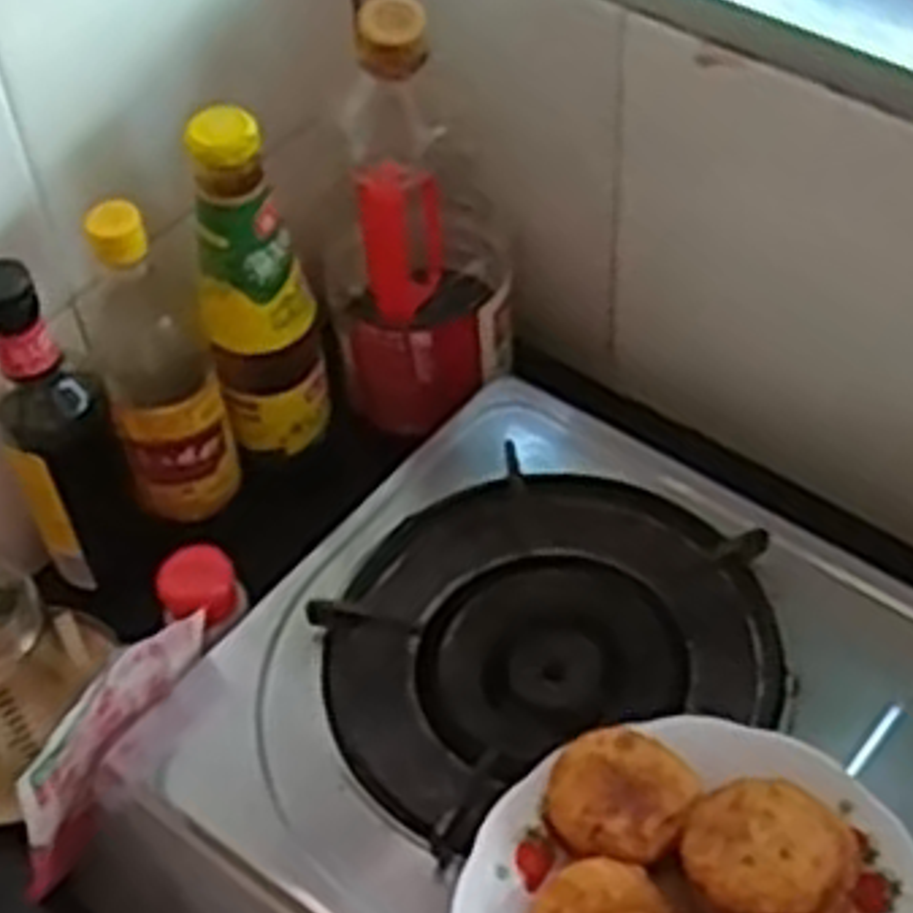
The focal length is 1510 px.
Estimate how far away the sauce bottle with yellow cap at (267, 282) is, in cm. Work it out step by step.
Edge pixels: (198, 111), (301, 455)
Physical size ≈ 19.9 cm
Size in pixels = √((301 − 198)² + (455 − 111)²) = 359 px
Depth = focal length × physical size / size in pixels = 1510 × 19.9 / 359 = 83.7 cm
